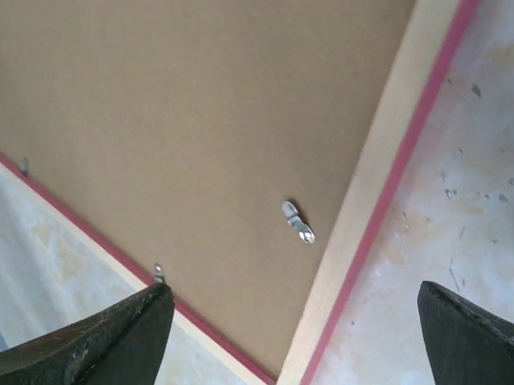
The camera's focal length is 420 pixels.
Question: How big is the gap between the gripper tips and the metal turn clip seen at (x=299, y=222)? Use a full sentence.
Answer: The gap between the jaw tips and the metal turn clip seen at (x=299, y=222) is about 7.7cm.

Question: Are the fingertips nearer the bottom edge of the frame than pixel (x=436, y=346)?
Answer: No.

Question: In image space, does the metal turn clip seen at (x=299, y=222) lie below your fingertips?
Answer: No.

